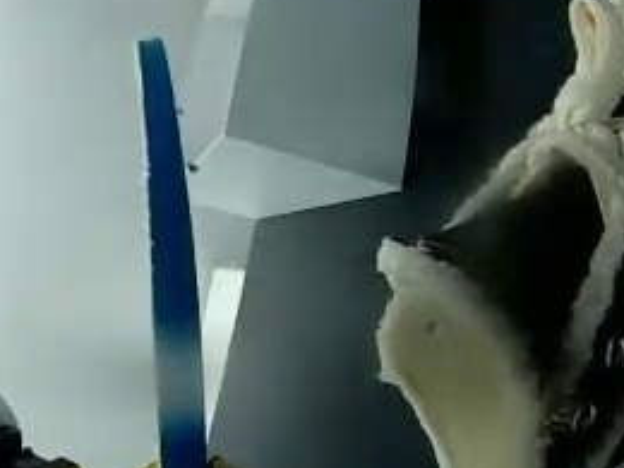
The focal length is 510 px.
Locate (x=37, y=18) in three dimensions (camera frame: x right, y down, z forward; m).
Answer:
(-0.836, -0.728, 1.357)

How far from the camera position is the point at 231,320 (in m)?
1.250

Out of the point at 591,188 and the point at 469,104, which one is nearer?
the point at 591,188

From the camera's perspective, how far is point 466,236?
0.122 metres

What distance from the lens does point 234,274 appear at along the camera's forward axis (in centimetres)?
132.2

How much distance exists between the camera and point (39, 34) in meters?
1.362

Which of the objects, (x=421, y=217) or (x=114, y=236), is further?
(x=114, y=236)

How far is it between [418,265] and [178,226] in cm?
5.5

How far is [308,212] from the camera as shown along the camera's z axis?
0.547 metres

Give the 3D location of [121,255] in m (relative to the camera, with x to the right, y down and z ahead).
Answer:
(-0.575, 0.061, 1.459)

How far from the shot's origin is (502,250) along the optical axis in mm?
117

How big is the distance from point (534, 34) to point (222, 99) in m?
0.489

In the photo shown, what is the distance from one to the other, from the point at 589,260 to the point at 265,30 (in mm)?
291

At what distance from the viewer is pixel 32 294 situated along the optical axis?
1.356 meters

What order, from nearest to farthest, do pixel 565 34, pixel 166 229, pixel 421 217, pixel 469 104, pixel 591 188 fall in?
pixel 166 229 < pixel 591 188 < pixel 565 34 < pixel 469 104 < pixel 421 217

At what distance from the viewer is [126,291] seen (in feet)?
4.799

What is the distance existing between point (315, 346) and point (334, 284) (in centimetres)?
5.9

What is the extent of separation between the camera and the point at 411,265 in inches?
4.69

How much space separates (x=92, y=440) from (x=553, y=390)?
1626 mm

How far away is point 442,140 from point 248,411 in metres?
0.395

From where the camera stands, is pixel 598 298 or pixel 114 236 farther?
pixel 114 236

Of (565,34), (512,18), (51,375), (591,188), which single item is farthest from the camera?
(51,375)

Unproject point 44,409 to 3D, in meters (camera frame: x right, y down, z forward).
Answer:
(-0.821, 0.547, 1.355)
